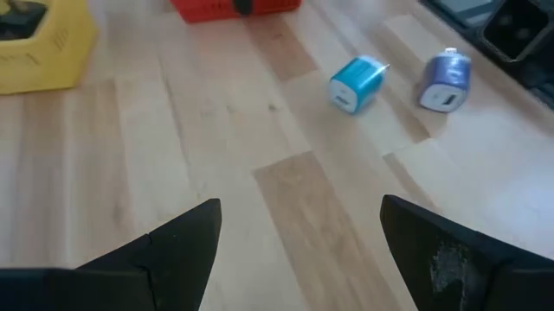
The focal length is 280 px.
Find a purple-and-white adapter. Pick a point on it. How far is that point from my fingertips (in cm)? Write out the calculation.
Where the fingertips would meet: at (304, 207), depth ≈ 11.0 cm
Purple-and-white adapter: at (446, 79), depth ≈ 19.9 cm
Forward = object depth − fingertip depth = 19.9 − 11.0 = 8.9 cm
Right of the fingertips ≈ 11.0 cm
Down from the fingertips ≈ -7.5 cm
Straight-line distance = √(forward² + right² + down²) = √(8.9² + 11.0² + (-7.5)²) = 16.0 cm
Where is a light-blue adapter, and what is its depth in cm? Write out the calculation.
Pixel: (355, 83)
Opposite edges: (336, 104), (378, 61)
Span in the image = √((378 − 336)² + (104 − 61)²) = 60 px
Actual span ≈ 4.4 cm
Distance = focal length × actual span ÷ span in the image = 280 × 4.4 ÷ 60 = 20.5 cm
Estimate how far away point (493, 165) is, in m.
0.20
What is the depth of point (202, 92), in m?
0.24
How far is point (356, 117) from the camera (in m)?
0.22
